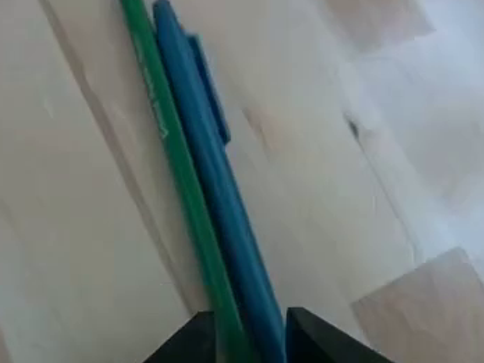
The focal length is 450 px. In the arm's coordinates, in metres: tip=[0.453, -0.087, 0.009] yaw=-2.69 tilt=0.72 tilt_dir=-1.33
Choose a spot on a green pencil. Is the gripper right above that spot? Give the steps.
Green pencil: pixel (235, 345)
Going straight down, the gripper lands at: (249, 329)
Gap right in the image ≈ -0.003 m
Gap up in the image ≈ -0.003 m
Image right, in the arm's axes = (cos(yaw), sin(yaw)) = (cos(-2.69), sin(-2.69)) = (-0.900, -0.436)
Image up, in the arm's axes = (-sin(yaw), cos(yaw)) = (0.436, -0.900)
Move = gap right × image right + gap up × image up = -0.003 × (-0.900, -0.436) + (-0.003) × (0.436, -0.900) = (0.001, 0.004) m
New position = tip + move = (0.453, -0.087) + (0.001, 0.004) = (0.454, -0.083) m
Distance to move = √(0.001² + 0.004²) = 0.004 m
Lined up (within 0.02 m)? 0.004 < 0.02, so yes
